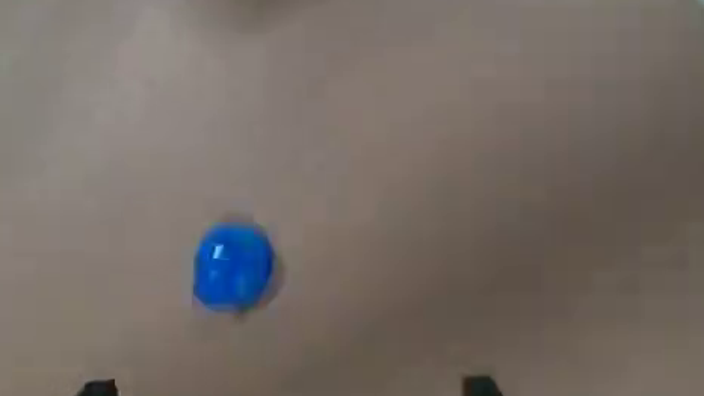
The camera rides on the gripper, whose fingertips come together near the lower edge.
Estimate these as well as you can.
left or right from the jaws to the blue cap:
left
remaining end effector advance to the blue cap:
28.0 centimetres
